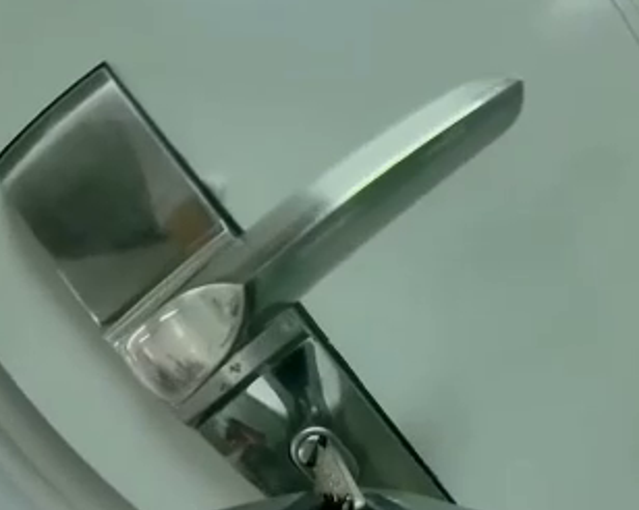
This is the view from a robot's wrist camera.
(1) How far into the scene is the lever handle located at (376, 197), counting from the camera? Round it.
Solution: The z-distance from the camera to the lever handle located at (376, 197) is 7 cm.
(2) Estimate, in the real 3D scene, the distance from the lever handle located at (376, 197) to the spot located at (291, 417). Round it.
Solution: The spot located at (291, 417) lies at a distance from the lever handle located at (376, 197) of about 10 cm.
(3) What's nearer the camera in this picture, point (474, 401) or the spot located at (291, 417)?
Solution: Of point (474, 401) and the spot located at (291, 417), the shallower in depth is the spot located at (291, 417).
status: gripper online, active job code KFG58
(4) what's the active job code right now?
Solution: the active job code is KFG58.
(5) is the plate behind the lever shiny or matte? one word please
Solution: shiny
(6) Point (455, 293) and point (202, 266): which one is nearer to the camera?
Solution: From the camera's viewpoint, the closer of point (455, 293) and point (202, 266) is point (202, 266).
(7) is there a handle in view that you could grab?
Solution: yes, there's a handle sticking out from a shiny plate.
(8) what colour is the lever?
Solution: silver
